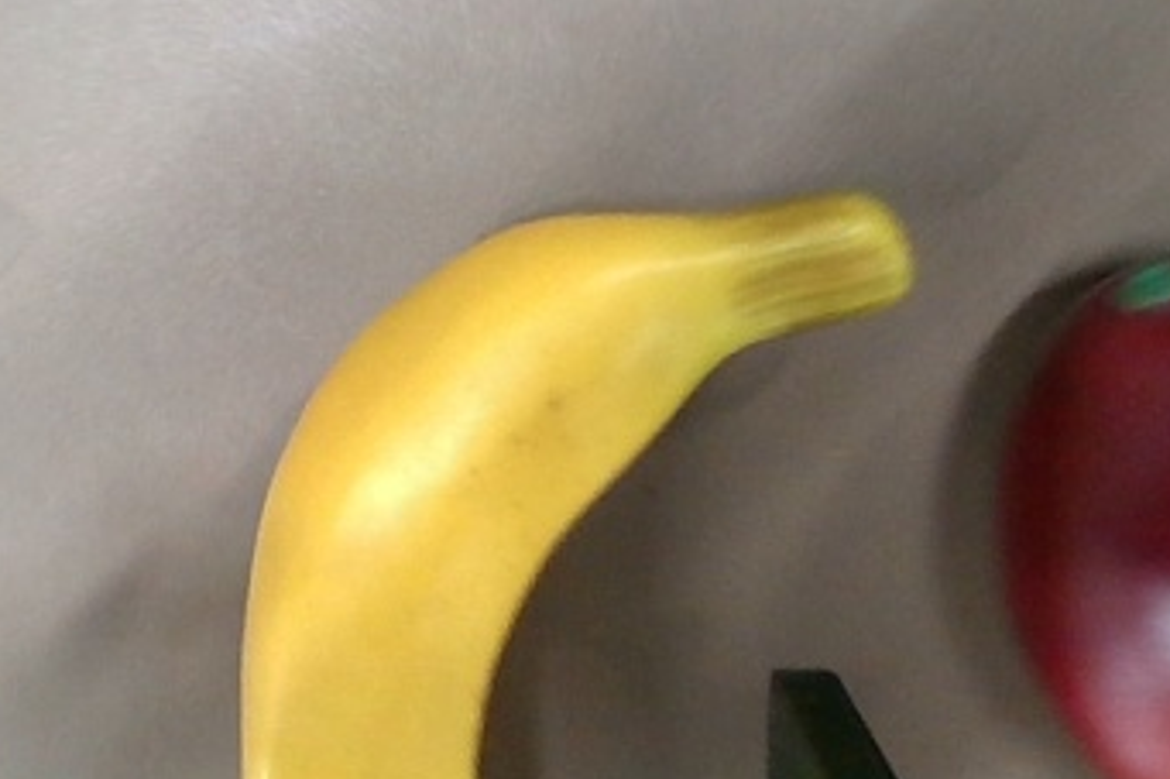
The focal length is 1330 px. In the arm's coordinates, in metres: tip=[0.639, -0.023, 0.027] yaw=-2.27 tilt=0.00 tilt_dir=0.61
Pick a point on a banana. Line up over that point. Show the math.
Banana: pixel (512, 386)
Where the gripper would land: (383, 704)
Offset right in the image ≈ 0.017 m
Offset up in the image ≈ 0.039 m
Image right, in the arm's axes = (cos(yaw), sin(yaw)) = (cos(-2.27), sin(-2.27)) = (-0.644, -0.765)
Image up, in the arm's axes = (-sin(yaw), cos(yaw)) = (0.765, -0.644)
Move = offset right × image right + offset up × image up = 0.017 × (-0.644, -0.765) + 0.039 × (0.765, -0.644) = (0.019, -0.038) m
New position = tip + move = (0.639, -0.023) + (0.019, -0.038) = (0.658, -0.061) m
Length of the move = √(0.019² + (-0.038)²) = 0.042 m
Lined up to begin with (within 0.02 m)? 0.042 ≥ 0.02, so no
